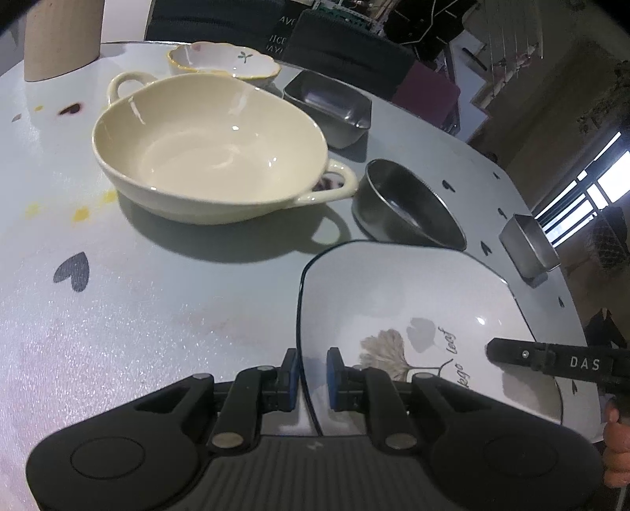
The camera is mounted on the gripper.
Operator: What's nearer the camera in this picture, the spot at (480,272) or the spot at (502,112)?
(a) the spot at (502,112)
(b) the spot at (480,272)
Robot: b
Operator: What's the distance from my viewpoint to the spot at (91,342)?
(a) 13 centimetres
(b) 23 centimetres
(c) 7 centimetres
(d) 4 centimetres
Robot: a
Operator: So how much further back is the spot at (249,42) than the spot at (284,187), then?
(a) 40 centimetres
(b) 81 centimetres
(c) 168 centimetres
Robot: a
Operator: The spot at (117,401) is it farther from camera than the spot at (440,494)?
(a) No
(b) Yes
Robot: b
